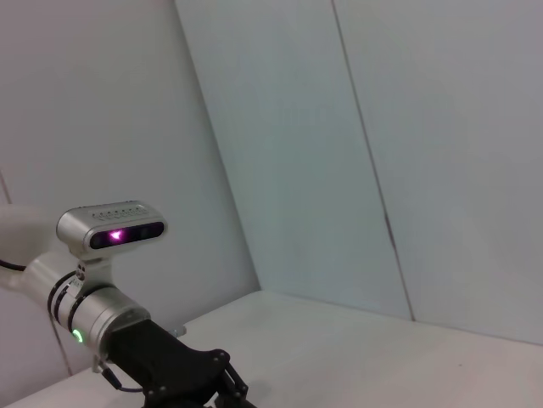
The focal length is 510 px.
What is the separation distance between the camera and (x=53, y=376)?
3.011 ft

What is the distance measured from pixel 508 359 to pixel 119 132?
0.748 meters

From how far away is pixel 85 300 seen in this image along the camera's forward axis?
535 millimetres

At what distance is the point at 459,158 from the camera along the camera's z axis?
61.8cm

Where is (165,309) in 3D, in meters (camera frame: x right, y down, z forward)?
(-0.222, 0.208, 1.029)

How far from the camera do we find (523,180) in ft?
1.854

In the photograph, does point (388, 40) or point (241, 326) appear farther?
point (241, 326)

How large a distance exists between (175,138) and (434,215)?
1.860 feet

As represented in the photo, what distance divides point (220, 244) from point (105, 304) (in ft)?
1.845

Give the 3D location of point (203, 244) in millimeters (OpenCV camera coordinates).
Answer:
(-155, 82, 1071)

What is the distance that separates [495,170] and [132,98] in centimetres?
68.1

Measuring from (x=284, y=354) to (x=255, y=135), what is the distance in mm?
404

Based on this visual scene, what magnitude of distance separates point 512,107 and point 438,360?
314mm

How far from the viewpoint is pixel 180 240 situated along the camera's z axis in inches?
41.07

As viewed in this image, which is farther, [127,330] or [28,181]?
[28,181]

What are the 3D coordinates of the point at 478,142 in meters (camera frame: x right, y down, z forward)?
(0.230, -0.072, 0.592)

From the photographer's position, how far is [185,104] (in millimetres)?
1045

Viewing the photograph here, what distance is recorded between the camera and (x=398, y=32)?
0.636 m

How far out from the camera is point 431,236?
2.258ft

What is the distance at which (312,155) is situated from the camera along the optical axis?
0.836m

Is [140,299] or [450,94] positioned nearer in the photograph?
[450,94]
